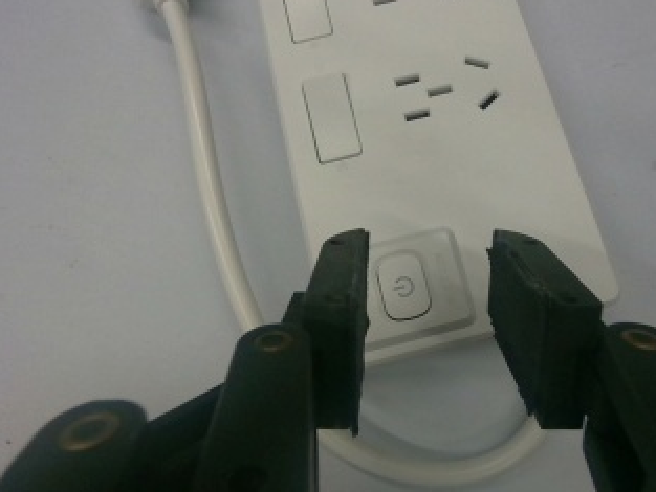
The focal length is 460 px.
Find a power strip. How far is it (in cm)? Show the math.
Position in the image: (430, 155)
Endpoints: (296, 184), (554, 111)
Span in pixels = √((554 − 296)² + (184 − 111)²) = 268 px
True span ≈ 8.2 cm
Distance = focal length × true span ÷ span in pixels = 460 × 8.2 ÷ 268 = 14.1 cm
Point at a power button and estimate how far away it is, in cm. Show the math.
Position in the image: (401, 269)
Endpoints: (396, 253), (410, 319)
Span in pixels = √((410 − 396)² + (319 − 253)²) = 67 px
True span ≈ 1.9 cm
Distance = focal length × true span ÷ span in pixels = 460 × 1.9 ÷ 67 = 13.0 cm
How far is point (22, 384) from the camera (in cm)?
15.2
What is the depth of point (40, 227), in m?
0.163
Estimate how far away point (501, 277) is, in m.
0.093
